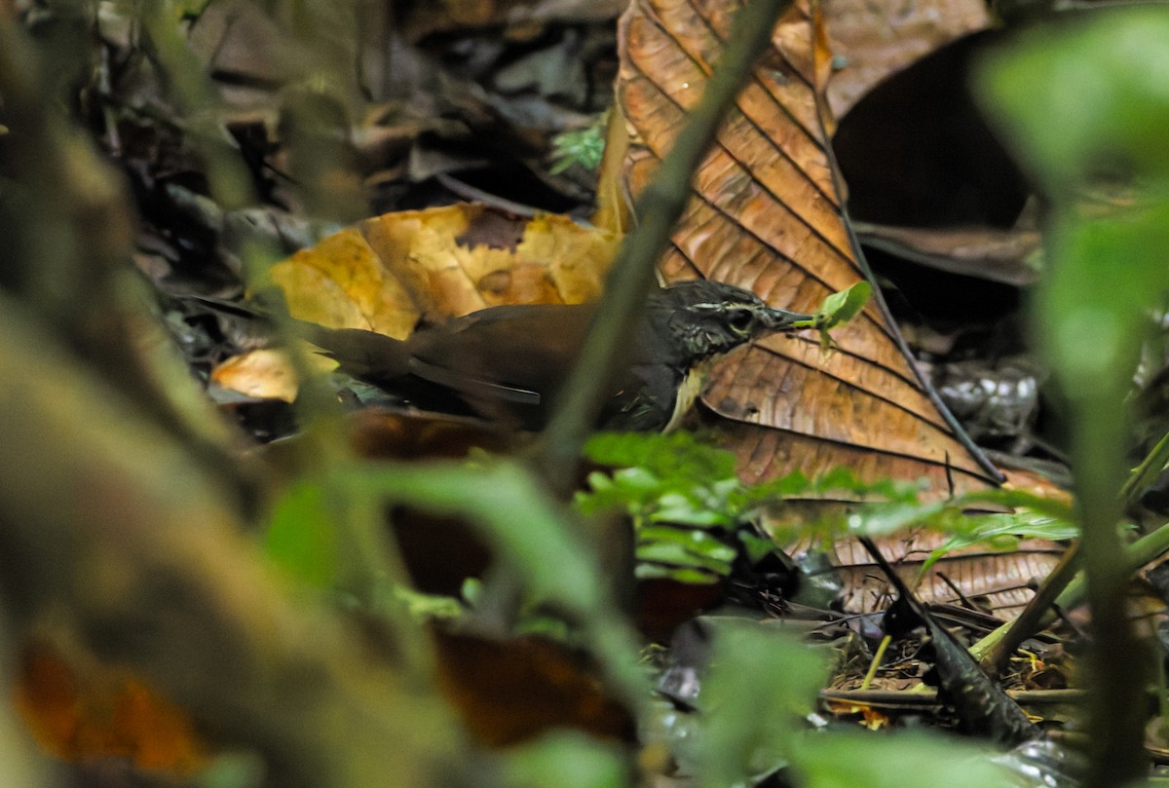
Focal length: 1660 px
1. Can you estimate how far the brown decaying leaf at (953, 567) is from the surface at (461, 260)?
It comes to 21.0 cm.
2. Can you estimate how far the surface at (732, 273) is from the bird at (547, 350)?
It comes to 13.5 cm.
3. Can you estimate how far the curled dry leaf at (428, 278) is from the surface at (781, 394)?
It comes to 13.8 cm.
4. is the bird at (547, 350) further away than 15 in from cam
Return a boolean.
true
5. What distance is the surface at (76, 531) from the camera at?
The depth is 25.8 cm.
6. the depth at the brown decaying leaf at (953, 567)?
The brown decaying leaf at (953, 567) sits about 53.4 cm away.
